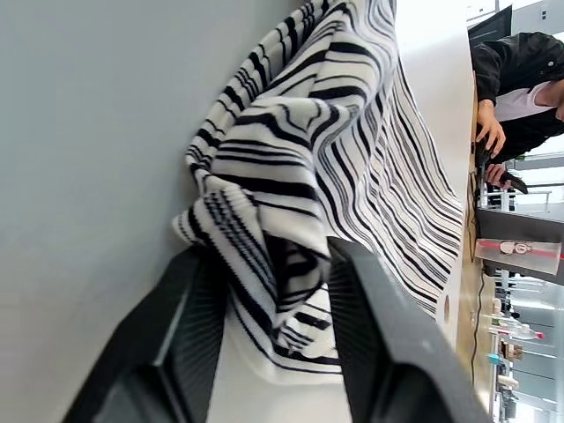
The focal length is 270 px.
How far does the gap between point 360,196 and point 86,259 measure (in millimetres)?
136

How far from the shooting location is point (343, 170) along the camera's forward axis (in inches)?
5.37

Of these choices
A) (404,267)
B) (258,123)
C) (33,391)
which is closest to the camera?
(33,391)

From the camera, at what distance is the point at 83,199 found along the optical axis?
0.226 ft

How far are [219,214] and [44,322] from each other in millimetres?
49

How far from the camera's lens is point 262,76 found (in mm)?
103

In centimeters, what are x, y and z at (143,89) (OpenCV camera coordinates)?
(-4.0, -4.1, 7.9)

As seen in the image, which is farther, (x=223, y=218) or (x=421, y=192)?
(x=421, y=192)

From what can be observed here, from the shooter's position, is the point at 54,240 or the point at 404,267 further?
the point at 404,267

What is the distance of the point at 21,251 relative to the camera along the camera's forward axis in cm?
6.1

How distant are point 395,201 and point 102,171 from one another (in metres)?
0.192

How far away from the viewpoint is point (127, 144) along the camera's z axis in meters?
0.076

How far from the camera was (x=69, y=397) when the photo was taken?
0.066m

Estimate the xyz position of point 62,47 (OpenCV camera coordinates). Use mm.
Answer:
(-54, -45, 65)

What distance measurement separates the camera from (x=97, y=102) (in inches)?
2.79

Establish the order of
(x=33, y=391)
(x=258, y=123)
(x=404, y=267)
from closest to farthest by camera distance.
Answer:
(x=33, y=391) → (x=258, y=123) → (x=404, y=267)

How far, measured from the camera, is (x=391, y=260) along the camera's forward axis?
0.634 feet

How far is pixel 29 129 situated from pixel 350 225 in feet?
0.434

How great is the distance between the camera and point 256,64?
0.101 m

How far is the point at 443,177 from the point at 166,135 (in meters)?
0.272

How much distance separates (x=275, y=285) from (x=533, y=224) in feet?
2.959

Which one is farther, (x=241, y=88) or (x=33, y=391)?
(x=241, y=88)

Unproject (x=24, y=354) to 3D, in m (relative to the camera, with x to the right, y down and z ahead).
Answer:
(-0.059, 0.029, 0.060)
